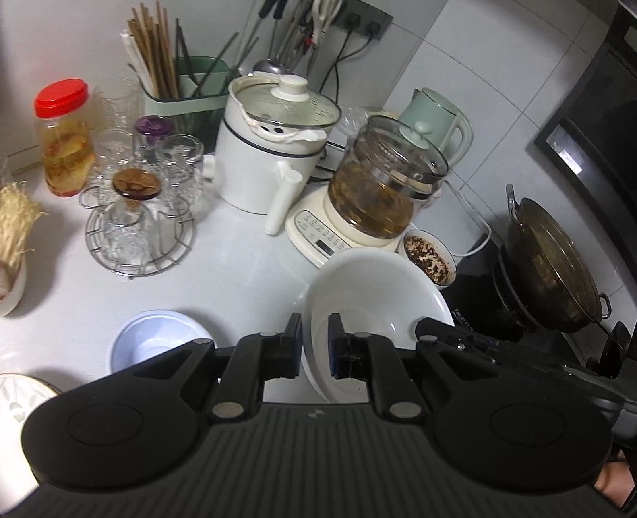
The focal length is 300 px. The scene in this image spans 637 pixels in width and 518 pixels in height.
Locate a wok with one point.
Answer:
[552, 260]

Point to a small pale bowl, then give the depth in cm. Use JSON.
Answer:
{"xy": [157, 340], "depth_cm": 30.7}

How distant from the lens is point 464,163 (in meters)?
0.86

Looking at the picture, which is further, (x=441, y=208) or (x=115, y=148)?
(x=441, y=208)

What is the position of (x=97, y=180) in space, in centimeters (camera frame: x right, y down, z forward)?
(-28.3, -9.8, 30.1)

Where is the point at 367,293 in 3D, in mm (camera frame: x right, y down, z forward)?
(34, 24, 206)

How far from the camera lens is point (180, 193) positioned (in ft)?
1.14

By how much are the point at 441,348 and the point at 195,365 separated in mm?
78

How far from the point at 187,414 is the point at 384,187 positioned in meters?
0.41

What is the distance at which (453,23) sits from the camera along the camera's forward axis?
665 millimetres

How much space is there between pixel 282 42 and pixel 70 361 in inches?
23.45

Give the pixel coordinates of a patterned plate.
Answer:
(16,400)

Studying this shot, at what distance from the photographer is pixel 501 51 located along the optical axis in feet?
2.00

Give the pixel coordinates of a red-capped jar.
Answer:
[67,135]

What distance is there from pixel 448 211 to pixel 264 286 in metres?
0.60

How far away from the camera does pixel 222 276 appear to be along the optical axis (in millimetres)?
404

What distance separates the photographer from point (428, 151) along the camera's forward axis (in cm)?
41.1

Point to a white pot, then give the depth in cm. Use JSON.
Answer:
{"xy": [274, 147], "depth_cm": 38.8}

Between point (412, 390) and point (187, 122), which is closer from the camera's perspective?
point (412, 390)

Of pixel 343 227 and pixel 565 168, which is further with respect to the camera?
pixel 565 168

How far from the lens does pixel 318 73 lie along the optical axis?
662mm

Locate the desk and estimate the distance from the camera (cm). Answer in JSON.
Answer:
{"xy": [246, 255], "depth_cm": 44.0}

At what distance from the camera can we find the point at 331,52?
2.035ft
